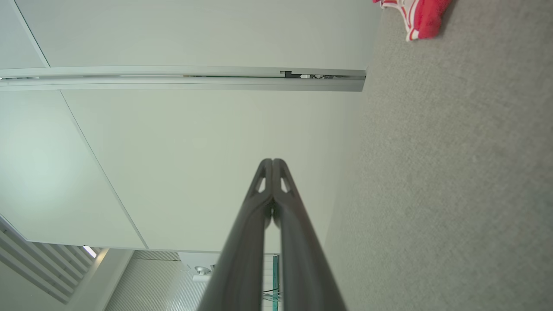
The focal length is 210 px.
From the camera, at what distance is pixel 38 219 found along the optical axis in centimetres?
110.0

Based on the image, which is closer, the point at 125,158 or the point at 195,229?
the point at 125,158

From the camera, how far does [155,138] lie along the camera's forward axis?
2.632 ft

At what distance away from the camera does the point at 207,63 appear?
64.9 cm

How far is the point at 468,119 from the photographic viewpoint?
0.15m

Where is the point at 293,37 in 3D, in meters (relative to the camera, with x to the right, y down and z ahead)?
(0.053, -0.324, 0.602)

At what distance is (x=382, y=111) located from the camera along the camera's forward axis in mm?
283

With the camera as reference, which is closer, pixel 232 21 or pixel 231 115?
pixel 232 21

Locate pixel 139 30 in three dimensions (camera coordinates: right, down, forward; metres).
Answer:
(-0.387, -0.346, 0.595)

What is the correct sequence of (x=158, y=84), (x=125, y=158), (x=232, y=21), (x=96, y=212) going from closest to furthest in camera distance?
(x=232, y=21)
(x=158, y=84)
(x=125, y=158)
(x=96, y=212)

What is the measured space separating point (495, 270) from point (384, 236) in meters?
0.14

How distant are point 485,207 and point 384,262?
0.16m

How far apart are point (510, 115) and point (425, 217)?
10.9 centimetres

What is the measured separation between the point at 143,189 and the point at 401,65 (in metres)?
1.08

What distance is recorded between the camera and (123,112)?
2.429ft

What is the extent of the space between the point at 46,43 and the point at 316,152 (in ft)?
3.10

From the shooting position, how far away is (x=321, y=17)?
57.1 centimetres

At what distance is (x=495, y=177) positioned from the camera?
130 millimetres

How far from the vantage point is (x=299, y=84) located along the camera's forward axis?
2.214 feet

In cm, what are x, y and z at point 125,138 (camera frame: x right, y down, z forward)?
(-57.5, -4.9, 80.4)

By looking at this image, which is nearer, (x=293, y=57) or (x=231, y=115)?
(x=293, y=57)

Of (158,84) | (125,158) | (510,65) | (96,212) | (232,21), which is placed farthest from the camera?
(96,212)

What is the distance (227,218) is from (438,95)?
1046 millimetres
